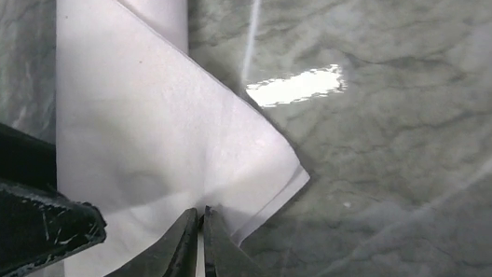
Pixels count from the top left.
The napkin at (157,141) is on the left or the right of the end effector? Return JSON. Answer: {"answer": "left"}
